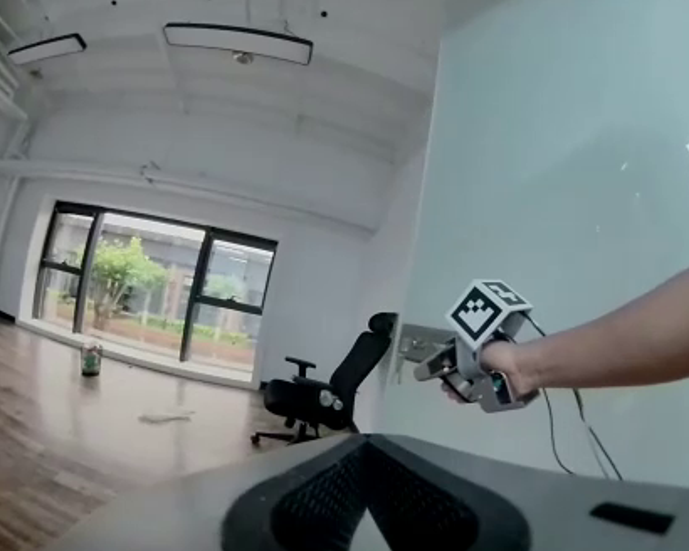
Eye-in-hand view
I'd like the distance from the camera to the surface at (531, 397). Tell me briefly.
Roughly 0.25 metres.
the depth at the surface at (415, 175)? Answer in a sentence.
It's about 2.13 metres away.
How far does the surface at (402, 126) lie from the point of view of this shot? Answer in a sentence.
It's about 2.82 metres away.
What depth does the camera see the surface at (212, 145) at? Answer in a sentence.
The surface at (212, 145) sits about 2.85 metres away.
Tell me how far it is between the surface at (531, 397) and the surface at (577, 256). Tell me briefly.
Looks like 0.46 metres.
